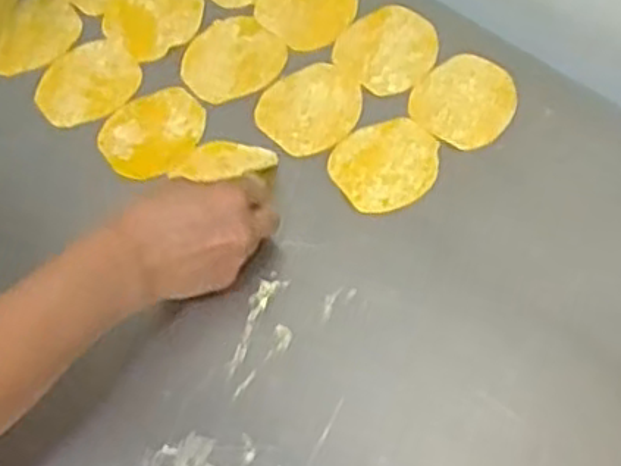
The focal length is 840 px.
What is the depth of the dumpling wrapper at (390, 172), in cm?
63.4
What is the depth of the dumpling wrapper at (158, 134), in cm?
65.5
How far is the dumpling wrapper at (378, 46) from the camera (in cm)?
67.9
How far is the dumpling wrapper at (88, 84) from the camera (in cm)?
67.7
